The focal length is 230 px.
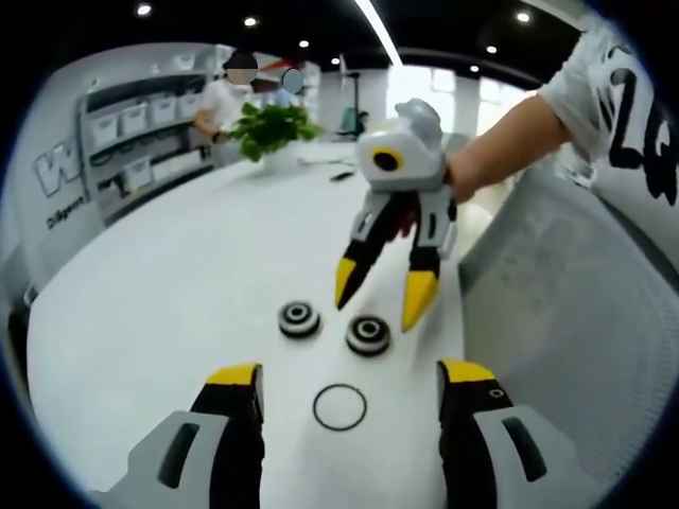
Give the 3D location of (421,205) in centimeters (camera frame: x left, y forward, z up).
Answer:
(-6.9, 19.1, 5.0)

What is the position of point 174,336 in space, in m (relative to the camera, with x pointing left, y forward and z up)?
(0.204, 0.201, -0.091)

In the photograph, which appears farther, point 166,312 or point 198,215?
point 198,215

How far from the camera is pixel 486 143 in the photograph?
8.54 inches

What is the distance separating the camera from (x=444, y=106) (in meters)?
3.498

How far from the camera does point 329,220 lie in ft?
1.439

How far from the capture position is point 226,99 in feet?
3.747

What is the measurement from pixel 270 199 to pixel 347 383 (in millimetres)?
507

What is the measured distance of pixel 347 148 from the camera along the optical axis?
135.2cm

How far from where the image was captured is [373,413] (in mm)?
152

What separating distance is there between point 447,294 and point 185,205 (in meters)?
0.781

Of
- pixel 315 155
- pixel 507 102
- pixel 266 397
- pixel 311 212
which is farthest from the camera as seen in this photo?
pixel 507 102

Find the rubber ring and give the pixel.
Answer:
(340, 408)

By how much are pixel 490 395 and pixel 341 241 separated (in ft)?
1.059

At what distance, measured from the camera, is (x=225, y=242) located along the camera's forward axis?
378 mm

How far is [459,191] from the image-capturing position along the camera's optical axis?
226mm

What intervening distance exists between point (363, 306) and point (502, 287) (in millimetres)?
184

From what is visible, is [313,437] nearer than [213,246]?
Yes
